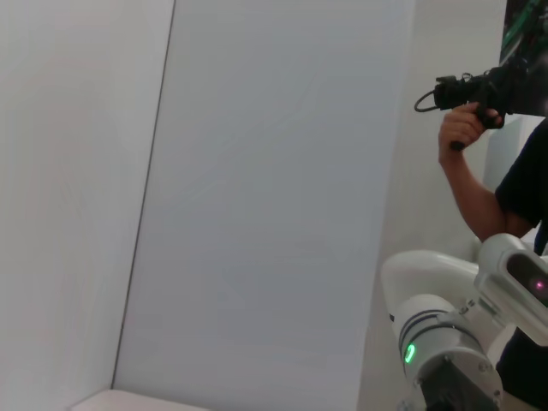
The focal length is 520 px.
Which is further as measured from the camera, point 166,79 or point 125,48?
point 166,79

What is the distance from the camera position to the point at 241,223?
2.789 feet

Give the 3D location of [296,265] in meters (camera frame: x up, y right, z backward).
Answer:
(-0.093, 0.046, -0.833)

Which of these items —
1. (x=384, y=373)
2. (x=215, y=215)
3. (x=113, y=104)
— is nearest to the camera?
(x=113, y=104)

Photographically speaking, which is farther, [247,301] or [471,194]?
[471,194]

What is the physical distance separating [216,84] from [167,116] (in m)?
0.098

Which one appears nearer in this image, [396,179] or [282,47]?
[282,47]

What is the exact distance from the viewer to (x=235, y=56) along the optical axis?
881 mm

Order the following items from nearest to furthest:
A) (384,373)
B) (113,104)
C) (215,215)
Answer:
(113,104), (215,215), (384,373)

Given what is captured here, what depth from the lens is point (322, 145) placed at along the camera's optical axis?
0.847 metres

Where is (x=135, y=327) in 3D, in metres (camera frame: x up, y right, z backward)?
(-0.195, -0.215, -0.852)

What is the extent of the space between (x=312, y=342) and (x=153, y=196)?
352 mm

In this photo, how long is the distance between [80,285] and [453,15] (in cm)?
147.1

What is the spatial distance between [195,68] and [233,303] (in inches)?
15.70

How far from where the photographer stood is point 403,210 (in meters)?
1.631

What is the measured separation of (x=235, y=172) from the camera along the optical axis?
860 millimetres

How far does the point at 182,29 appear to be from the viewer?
35.36 inches

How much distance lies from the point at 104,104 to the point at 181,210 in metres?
0.225

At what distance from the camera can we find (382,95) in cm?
84.6

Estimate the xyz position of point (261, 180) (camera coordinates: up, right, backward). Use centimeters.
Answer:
(4.6, -1.1, -85.3)

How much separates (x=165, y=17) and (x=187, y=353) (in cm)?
55.5

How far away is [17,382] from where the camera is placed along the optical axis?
23.53 inches

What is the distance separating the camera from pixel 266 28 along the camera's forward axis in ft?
2.885
